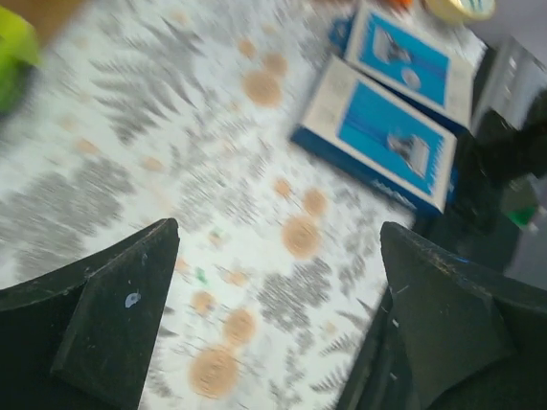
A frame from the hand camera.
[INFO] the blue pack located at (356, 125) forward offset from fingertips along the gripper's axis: 23.7 cm
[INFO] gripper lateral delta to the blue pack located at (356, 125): right: 8.3 cm
